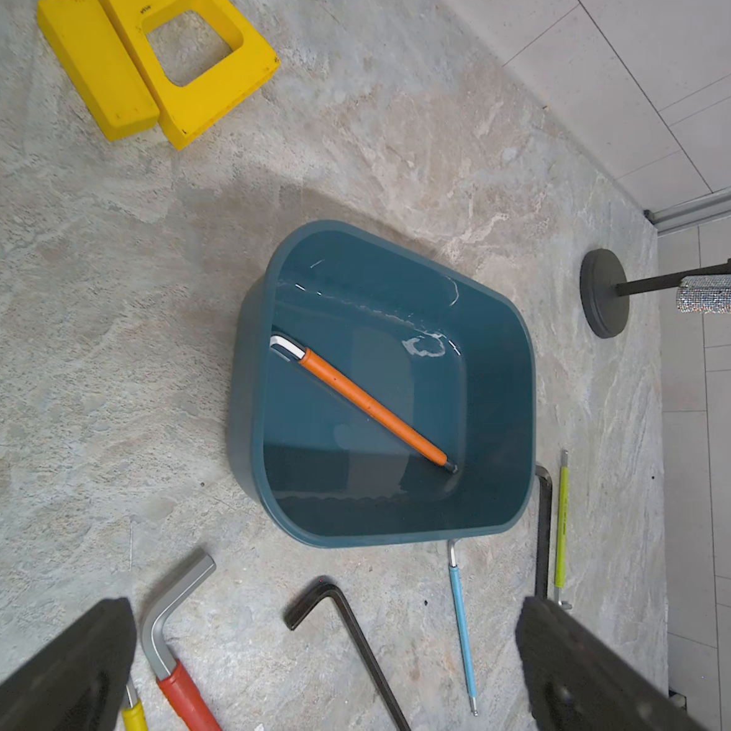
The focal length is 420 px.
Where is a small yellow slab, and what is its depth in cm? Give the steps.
Pixel: (77, 28)
Endpoints: (70, 78), (124, 47)
Apparent size = sqrt((124 - 70)^2 + (78 - 47)^2) = 62 px
Real size: about 3.2 cm
Depth = focal length * real size / apparent size = 420 * 3.2 / 62 = 21.7 cm
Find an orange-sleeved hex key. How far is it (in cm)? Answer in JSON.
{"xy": [305, 356], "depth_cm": 26.7}
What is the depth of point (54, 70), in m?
0.210
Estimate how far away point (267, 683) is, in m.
0.253
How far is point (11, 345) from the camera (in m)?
0.192
